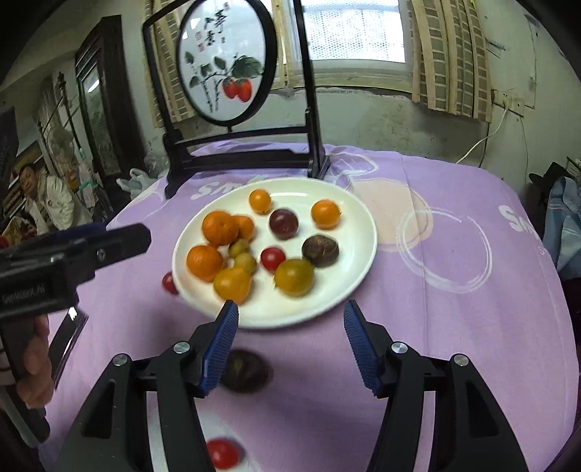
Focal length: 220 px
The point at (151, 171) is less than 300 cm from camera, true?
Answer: yep
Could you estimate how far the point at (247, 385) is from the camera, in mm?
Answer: 156 mm
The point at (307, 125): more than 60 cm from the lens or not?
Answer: nope
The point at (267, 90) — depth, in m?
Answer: 0.280 m
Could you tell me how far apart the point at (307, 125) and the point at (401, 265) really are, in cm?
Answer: 26.1 cm
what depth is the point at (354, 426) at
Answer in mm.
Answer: 133 mm
